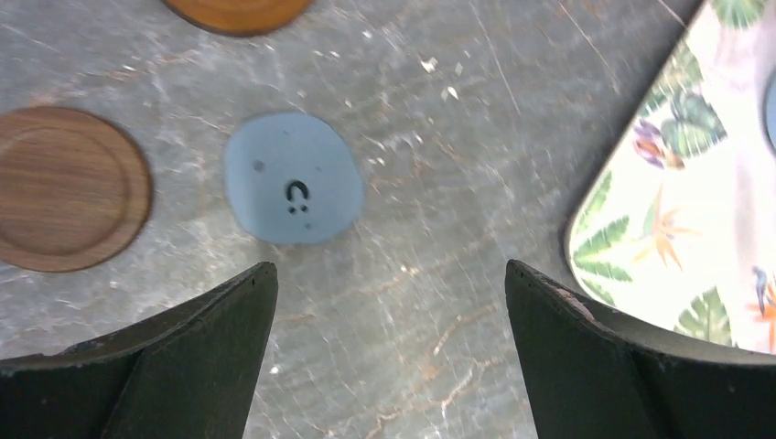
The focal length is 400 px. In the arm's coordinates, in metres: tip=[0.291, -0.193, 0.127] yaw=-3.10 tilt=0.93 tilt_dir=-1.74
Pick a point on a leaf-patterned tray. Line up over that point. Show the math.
Leaf-patterned tray: at (672, 240)
Where the gripper would land: (344, 252)
Gap right in the image ≈ 0.274 m
Gap up in the image ≈ 0.003 m
Image right, in the arm's axes = (cos(yaw), sin(yaw)) = (cos(-3.10), sin(-3.10)) = (-0.999, -0.042)
Image up, in the arm's axes = (-sin(yaw), cos(yaw)) = (0.042, -0.999)
Move = gap right * image right + gap up * image up = 0.274 * (-0.999, -0.042) + 0.003 * (0.042, -0.999) = (-0.274, -0.015) m
New position = tip + move = (0.291, -0.193) + (-0.274, -0.015) = (0.017, -0.208) m
Length of the move = sqrt((-0.274)^2 + (-0.015)^2) = 0.274 m
Lined up already (within 0.02 m)? 0.274 >= 0.02, so no
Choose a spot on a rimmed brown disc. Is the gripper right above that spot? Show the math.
Rimmed brown disc: at (73, 166)
Where the gripper would land: (344, 252)
Gap right in the image ≈ -0.150 m
Gap up in the image ≈ 0.050 m
Image right, in the arm's axes = (cos(yaw), sin(yaw)) = (cos(-3.10), sin(-3.10)) = (-0.999, -0.042)
Image up, in the arm's axes = (-sin(yaw), cos(yaw)) = (0.042, -0.999)
Move = gap right * image right + gap up * image up = -0.150 * (-0.999, -0.042) + 0.050 * (0.042, -0.999) = (0.152, -0.044) m
New position = tip + move = (0.291, -0.193) + (0.152, -0.044) = (0.443, -0.237) m
Length of the move = sqrt(0.152^2 + (-0.044)^2) = 0.158 m
Lined up (within 0.02 m)? 0.158 >= 0.02, so no
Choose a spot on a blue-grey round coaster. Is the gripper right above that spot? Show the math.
Blue-grey round coaster: at (295, 183)
Where the gripper would land: (344, 252)
Gap right in the image ≈ -0.032 m
Gap up in the image ≈ 0.044 m
Image right, in the arm's axes = (cos(yaw), sin(yaw)) = (cos(-3.10), sin(-3.10)) = (-0.999, -0.042)
Image up, in the arm's axes = (-sin(yaw), cos(yaw)) = (0.042, -0.999)
Move = gap right * image right + gap up * image up = -0.032 * (-0.999, -0.042) + 0.044 * (0.042, -0.999) = (0.034, -0.043) m
New position = tip + move = (0.291, -0.193) + (0.034, -0.043) = (0.325, -0.236) m
Length of the move = sqrt(0.034^2 + (-0.043)^2) = 0.055 m
Lined up (within 0.02 m)? 0.055 >= 0.02, so no
